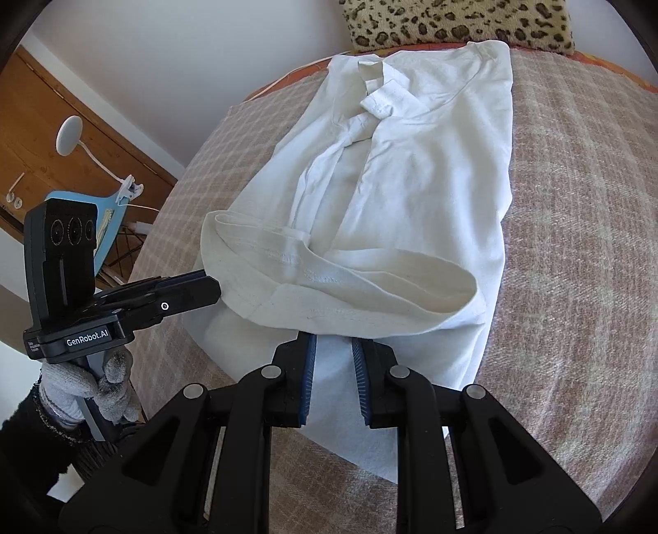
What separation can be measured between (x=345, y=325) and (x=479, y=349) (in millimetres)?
64

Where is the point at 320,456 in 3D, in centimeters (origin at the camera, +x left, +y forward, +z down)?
(0.5, 10.9, 11.0)

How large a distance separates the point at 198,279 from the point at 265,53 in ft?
2.059

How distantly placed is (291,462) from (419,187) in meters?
0.181

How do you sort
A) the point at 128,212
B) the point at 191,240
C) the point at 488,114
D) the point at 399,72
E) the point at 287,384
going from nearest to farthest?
the point at 287,384 → the point at 488,114 → the point at 399,72 → the point at 191,240 → the point at 128,212

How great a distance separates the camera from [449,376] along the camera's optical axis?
3.58 inches

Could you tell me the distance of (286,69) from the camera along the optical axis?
1.678 feet

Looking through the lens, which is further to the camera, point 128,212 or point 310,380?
point 128,212

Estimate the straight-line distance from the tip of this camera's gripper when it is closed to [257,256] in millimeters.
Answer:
71

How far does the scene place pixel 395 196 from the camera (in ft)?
0.477

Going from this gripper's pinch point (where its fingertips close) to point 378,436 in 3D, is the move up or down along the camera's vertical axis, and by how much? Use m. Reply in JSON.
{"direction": "down", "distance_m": 0.047}

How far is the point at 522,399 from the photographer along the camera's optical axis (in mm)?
77

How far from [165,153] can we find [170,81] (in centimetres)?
80.3

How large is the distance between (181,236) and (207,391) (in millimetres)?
307

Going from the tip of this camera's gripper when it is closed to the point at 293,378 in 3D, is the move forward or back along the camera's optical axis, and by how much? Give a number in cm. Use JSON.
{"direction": "back", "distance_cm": 5.1}

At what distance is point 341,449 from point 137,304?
13.8 centimetres

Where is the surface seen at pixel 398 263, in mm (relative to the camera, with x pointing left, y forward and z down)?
(-33, 121, 2)

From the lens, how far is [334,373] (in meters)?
0.120

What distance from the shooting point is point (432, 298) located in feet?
0.327

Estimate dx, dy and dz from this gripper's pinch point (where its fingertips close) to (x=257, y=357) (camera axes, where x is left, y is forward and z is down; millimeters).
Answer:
(47, 18, 26)

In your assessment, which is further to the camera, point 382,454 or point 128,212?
point 128,212

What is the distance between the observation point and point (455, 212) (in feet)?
0.403

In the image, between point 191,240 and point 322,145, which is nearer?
point 322,145

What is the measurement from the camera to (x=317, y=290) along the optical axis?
13.0 centimetres

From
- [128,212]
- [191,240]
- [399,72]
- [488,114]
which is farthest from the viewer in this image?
[128,212]

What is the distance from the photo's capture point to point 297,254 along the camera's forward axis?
5.72 inches

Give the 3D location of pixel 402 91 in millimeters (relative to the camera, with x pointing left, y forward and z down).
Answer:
(-57, 162, -131)
